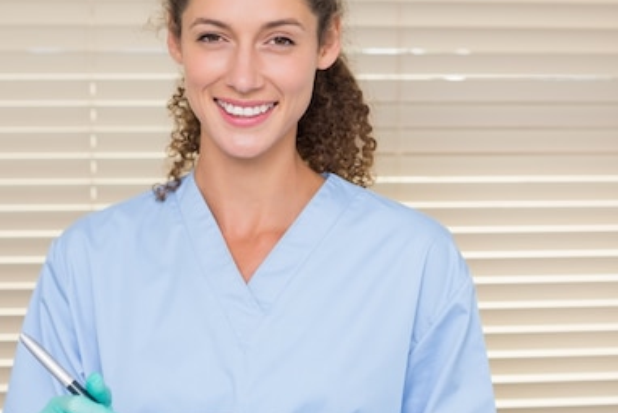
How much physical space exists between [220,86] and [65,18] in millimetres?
883

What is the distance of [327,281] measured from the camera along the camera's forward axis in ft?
4.48

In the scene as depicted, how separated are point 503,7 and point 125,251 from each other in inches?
38.2

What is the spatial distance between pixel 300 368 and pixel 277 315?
2.5 inches

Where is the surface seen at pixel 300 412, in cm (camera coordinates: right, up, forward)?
(-1, -20, 130)

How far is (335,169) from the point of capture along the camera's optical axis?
1492 millimetres

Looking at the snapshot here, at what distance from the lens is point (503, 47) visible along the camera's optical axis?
2135 mm

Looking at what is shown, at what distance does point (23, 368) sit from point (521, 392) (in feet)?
3.44

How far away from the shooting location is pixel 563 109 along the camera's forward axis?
7.08 ft

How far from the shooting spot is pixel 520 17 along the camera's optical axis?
7.01 ft

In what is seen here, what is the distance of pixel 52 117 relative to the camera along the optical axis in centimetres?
210

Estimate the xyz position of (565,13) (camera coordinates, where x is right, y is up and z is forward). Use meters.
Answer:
(0.42, 0.32, 2.14)

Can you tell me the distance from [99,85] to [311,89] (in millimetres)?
849

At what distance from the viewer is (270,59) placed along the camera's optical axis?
128cm

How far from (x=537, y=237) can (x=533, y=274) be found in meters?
0.06

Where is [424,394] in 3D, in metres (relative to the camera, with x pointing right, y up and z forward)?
(0.12, -0.19, 1.35)

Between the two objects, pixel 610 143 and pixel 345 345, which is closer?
pixel 345 345

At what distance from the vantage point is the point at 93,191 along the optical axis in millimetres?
2104

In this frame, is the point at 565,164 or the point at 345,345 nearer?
the point at 345,345

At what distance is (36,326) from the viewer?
4.54ft
